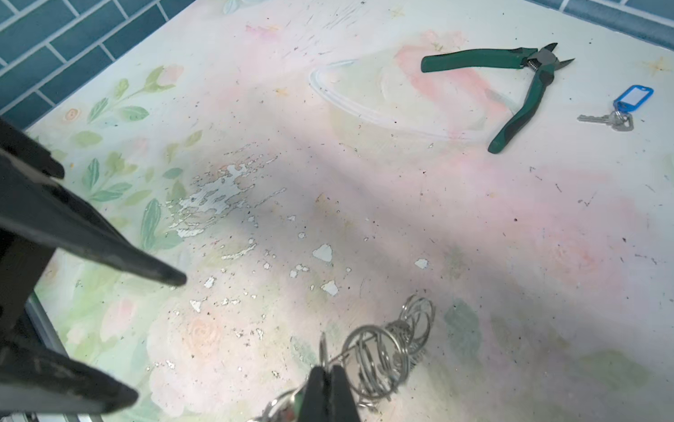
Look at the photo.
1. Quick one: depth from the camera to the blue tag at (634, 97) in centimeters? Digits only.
36.9
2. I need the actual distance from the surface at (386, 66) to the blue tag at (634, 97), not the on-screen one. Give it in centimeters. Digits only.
28.8
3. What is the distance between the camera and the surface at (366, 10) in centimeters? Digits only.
48.2
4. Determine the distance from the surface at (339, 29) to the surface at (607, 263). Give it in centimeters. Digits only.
43.1
